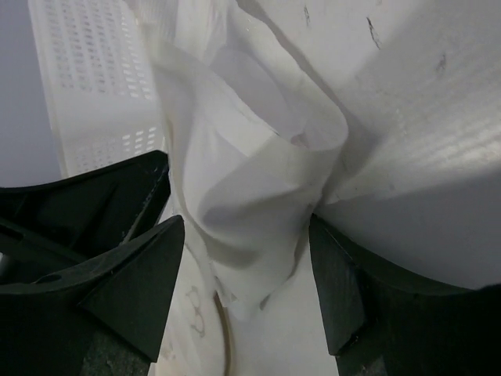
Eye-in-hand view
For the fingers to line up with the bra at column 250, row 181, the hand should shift 3 millimetres right.
